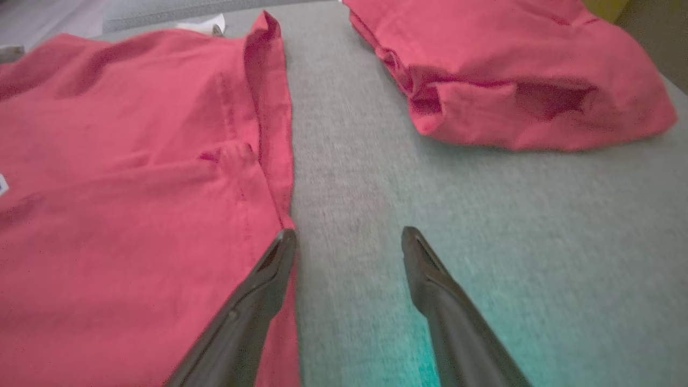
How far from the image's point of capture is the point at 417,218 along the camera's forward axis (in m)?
0.117

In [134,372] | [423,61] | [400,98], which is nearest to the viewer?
[134,372]

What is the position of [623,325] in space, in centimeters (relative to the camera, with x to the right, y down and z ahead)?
(10.6, 4.2, 9.5)

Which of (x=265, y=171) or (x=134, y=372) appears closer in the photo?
(x=134, y=372)

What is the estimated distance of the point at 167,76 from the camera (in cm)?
15.9

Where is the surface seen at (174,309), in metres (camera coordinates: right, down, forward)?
(-0.063, 0.035, 0.097)

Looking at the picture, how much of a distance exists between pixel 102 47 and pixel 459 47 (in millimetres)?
223

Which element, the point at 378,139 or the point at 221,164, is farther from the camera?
the point at 378,139

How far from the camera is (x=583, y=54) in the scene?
0.420 feet

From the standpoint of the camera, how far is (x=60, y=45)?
0.542 feet

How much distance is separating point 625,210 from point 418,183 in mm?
99

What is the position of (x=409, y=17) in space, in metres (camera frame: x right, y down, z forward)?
(0.038, -0.116, 0.153)

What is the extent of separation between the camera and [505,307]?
9.9 centimetres

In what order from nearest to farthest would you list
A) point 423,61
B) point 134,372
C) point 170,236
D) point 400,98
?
1. point 134,372
2. point 170,236
3. point 423,61
4. point 400,98

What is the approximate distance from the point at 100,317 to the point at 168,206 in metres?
0.048

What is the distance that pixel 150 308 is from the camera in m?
0.097

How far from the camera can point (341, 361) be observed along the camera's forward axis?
0.091 metres

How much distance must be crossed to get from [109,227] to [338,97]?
131mm

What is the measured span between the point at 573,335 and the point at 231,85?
0.603ft

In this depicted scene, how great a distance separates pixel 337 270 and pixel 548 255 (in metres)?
0.088

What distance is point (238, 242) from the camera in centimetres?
10.7

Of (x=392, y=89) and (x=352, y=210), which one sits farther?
(x=392, y=89)

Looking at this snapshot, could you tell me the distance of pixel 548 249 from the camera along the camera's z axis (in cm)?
11.0
